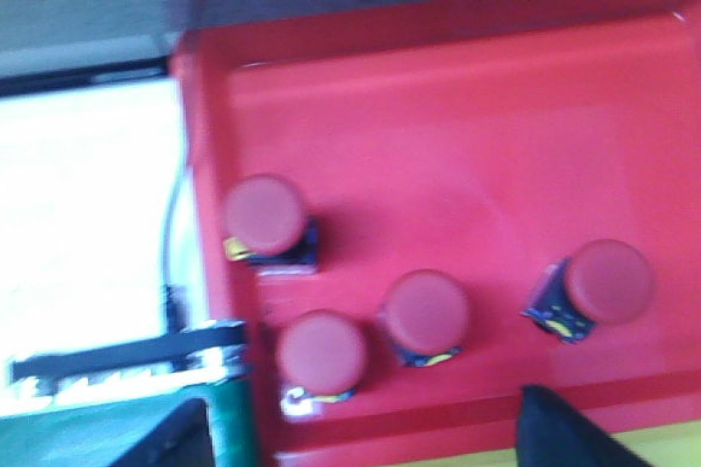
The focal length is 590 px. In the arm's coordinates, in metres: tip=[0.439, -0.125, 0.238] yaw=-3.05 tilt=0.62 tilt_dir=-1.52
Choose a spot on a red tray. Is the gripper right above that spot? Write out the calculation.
Red tray: pixel (468, 139)
Going straight down, the gripper lands at: (364, 436)
Offset right in the picture ~ 0.066 m
Offset up in the picture ~ 0.170 m
Picture right, in the arm's axes = (cos(yaw), sin(yaw)) = (cos(-3.05), sin(-3.05)) = (-0.996, -0.091)
Picture up, in the arm's axes = (-sin(yaw), cos(yaw)) = (0.091, -0.996)
Move = offset right * picture right + offset up * picture up = 0.066 * (-0.996, -0.091) + 0.170 * (0.091, -0.996) = (-0.050, -0.175) m
Goal = tip + move = (0.439, -0.125) + (-0.050, -0.175) = (0.389, -0.300) m
Distance to move = sqrt((-0.050)**2 + (-0.175)**2) = 0.182 m
Lined up (within 0.02 m)? 0.182 >= 0.02, so no
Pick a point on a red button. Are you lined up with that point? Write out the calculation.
Red button: pixel (608, 282)
Going straight down, the gripper lands at: (364, 436)
Offset right in the picture ~ 0.108 m
Offset up in the picture ~ 0.063 m
Picture right, in the arm's axes = (cos(yaw), sin(yaw)) = (cos(-3.05), sin(-3.05)) = (-0.996, -0.091)
Picture up, in the arm's axes = (-sin(yaw), cos(yaw)) = (0.091, -0.996)
Move = offset right * picture right + offset up * picture up = 0.108 * (-0.996, -0.091) + 0.063 * (0.091, -0.996) = (-0.102, -0.073) m
Goal = tip + move = (0.439, -0.125) + (-0.102, -0.073) = (0.337, -0.198) m
Distance to move = sqrt((-0.102)**2 + (-0.073)**2) = 0.125 m
Lined up (within 0.02 m)? 0.125 >= 0.02, so no
